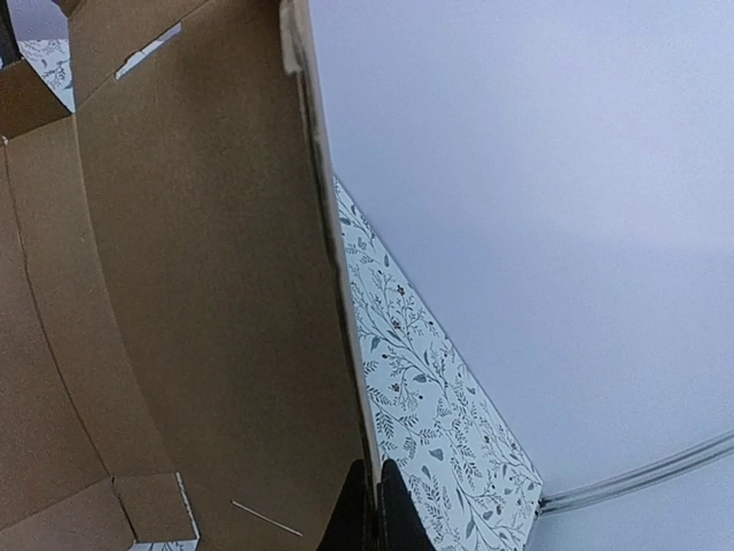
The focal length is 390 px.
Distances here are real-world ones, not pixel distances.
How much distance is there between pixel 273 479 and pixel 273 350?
2.78 inches

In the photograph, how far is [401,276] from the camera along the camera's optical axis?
0.678 m

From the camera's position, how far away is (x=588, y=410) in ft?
1.905

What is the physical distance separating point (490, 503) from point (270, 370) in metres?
0.559

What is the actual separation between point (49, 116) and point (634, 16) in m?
0.656

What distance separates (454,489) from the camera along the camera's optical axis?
0.498 m

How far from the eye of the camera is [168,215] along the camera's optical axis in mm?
153

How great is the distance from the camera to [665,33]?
0.360 m

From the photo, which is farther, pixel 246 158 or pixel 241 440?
pixel 241 440

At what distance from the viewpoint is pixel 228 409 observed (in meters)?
0.166

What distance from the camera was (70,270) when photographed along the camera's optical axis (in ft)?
0.637

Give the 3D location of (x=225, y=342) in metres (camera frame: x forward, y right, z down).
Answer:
(0.154, -0.060, 0.029)

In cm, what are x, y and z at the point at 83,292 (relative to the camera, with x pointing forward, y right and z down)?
(19.8, -17.7, 1.2)

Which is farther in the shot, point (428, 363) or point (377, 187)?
point (377, 187)

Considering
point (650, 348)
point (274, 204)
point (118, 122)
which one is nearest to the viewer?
point (274, 204)

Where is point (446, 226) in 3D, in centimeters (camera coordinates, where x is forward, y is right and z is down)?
(62.5, 12.7, -7.6)

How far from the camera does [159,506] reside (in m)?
0.222

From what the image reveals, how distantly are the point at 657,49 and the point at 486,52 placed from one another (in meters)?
0.258

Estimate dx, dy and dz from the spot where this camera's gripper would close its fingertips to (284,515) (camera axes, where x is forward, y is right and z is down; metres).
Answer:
(0.071, -0.042, 0.067)

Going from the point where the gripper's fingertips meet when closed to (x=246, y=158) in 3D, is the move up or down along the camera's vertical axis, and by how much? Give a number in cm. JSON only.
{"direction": "up", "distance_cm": 9.2}

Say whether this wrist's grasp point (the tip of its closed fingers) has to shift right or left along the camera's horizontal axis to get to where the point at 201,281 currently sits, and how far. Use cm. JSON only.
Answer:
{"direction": "left", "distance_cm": 7.1}

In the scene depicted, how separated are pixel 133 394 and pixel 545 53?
618mm

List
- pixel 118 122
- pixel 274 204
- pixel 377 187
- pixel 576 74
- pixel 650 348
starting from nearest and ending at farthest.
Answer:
pixel 274 204, pixel 118 122, pixel 576 74, pixel 650 348, pixel 377 187

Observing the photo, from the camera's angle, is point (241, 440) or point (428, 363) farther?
point (428, 363)

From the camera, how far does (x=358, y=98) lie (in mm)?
631

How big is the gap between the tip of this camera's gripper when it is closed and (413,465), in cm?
43.7

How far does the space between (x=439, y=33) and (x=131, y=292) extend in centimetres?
56.8
